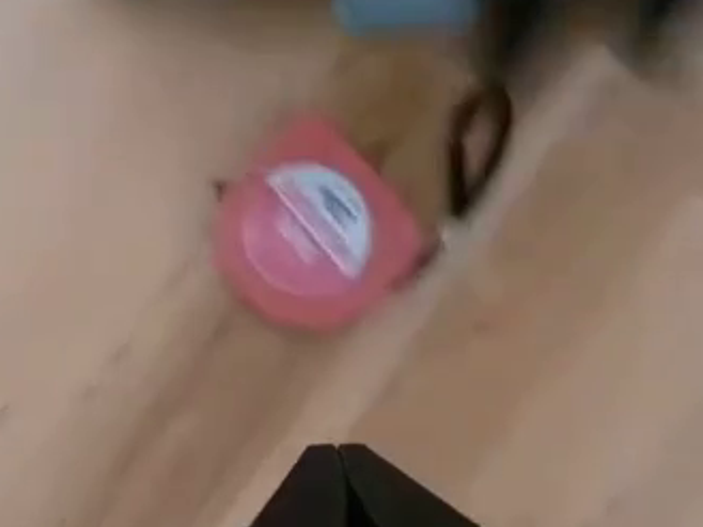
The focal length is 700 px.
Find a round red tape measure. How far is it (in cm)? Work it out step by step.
Pixel: (317, 227)
Edges: (246, 301), (375, 173)
Size in pixels = √((375 − 246)² + (301 − 173)²) = 182 px
True size ≈ 6.2 cm
Distance from the camera = focal length × true size / size in pixels = 700 × 6.2 / 182 = 23.8 cm
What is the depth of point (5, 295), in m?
0.236
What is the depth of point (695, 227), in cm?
24.3
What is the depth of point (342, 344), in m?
0.240
